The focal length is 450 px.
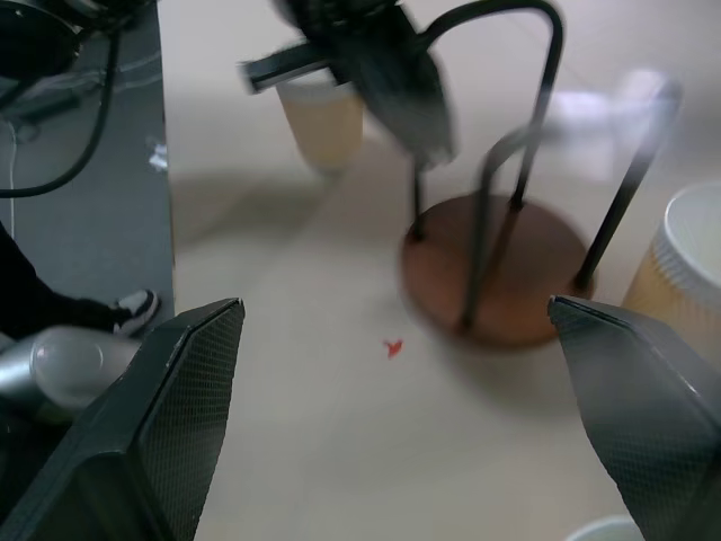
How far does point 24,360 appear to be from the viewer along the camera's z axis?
39.2 cm

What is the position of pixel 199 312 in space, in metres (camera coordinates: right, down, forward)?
(-0.030, 0.008, 0.087)

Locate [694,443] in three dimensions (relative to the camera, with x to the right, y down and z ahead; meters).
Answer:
(0.047, 0.024, 0.061)

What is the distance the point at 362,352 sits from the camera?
0.267 meters

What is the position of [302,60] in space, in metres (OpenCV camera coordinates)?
(-0.026, -0.105, 0.218)

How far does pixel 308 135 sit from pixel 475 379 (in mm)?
221

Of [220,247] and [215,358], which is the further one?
[220,247]

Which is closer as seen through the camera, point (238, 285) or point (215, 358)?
point (215, 358)

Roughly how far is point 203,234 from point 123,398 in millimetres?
293

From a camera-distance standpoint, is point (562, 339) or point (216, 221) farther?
point (216, 221)

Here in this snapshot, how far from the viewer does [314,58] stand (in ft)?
0.704

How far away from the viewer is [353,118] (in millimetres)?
338

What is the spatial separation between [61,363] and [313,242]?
0.900 feet

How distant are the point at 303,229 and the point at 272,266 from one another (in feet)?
0.130

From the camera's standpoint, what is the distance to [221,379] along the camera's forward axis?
0.087 m

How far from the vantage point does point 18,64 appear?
283mm

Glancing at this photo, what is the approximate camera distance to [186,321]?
8.0 cm

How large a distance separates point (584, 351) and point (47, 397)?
17.72 inches

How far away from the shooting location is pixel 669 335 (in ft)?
0.239

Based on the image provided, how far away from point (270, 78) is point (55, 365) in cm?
34.2

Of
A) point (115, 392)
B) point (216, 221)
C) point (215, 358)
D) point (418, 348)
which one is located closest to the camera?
point (115, 392)

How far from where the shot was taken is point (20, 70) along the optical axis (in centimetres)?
28.5

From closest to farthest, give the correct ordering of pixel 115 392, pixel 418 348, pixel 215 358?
1. pixel 115 392
2. pixel 215 358
3. pixel 418 348
